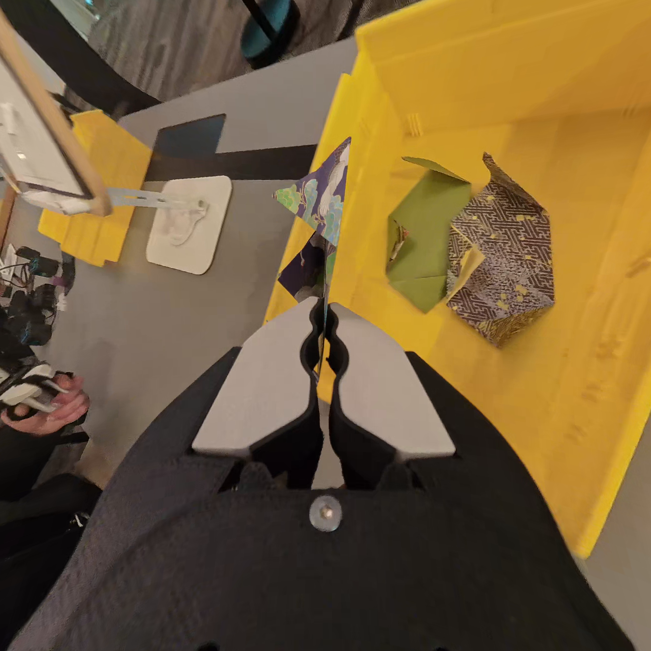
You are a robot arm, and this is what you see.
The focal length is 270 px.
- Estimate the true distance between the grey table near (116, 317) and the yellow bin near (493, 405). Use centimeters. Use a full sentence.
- Taking depth into account, the grey table near (116, 317) and the yellow bin near (493, 405) are 71.3 cm apart.
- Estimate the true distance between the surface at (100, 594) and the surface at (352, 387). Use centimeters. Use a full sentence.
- Taking depth into account, the surface at (100, 594) and the surface at (352, 387) are 6.1 cm apart.
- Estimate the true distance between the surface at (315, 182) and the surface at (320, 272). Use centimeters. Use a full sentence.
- Taking depth into account, the surface at (315, 182) and the surface at (320, 272) are 4.2 cm apart.
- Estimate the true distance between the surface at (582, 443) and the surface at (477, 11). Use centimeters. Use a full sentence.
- Taking depth into account, the surface at (582, 443) and the surface at (477, 11) are 26.2 cm apart.
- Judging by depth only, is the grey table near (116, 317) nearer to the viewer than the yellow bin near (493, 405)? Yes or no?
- no
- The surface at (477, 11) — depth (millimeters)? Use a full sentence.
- Along the camera's viewing axis, the surface at (477, 11) is 173 mm out.
